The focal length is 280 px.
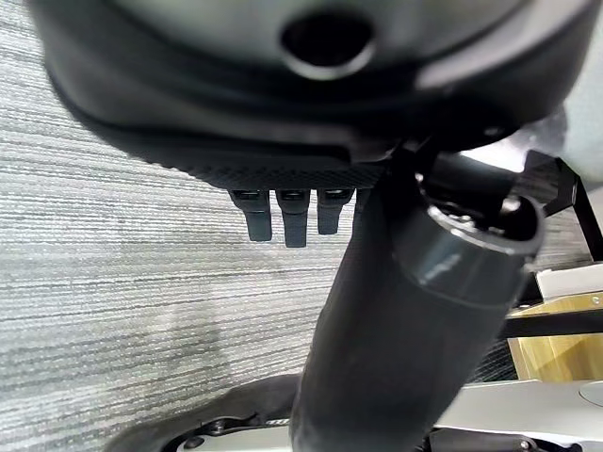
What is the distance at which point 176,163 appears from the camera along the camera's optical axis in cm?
7.0

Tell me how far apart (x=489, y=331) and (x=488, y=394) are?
172 mm

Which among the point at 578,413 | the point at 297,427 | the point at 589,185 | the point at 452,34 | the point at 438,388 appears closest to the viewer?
the point at 452,34

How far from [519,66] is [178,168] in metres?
0.072

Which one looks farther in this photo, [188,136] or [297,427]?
[297,427]

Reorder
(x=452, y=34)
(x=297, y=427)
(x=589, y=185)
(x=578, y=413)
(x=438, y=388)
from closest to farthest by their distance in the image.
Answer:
(x=452, y=34)
(x=438, y=388)
(x=297, y=427)
(x=578, y=413)
(x=589, y=185)

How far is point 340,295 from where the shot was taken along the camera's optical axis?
2.70 inches

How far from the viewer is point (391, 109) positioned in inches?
2.03

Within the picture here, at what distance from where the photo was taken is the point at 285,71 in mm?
46

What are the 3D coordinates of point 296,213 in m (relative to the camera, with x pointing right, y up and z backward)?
(-0.011, 0.014, -0.156)

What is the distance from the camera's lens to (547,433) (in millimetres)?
132

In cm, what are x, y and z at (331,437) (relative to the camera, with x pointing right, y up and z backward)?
(0.4, -5.4, -7.8)

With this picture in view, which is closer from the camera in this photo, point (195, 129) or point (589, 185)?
point (195, 129)

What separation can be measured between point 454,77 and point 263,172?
0.047 meters

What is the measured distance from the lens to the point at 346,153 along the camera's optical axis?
63 mm

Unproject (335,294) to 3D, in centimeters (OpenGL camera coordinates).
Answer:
(0.5, -1.4, -7.2)

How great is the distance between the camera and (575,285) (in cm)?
50.4

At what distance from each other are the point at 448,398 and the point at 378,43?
0.238 ft

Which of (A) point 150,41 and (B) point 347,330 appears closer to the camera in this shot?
(A) point 150,41

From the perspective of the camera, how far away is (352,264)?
0.214ft

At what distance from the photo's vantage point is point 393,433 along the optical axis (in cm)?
7.2

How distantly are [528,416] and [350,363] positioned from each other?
0.150 metres
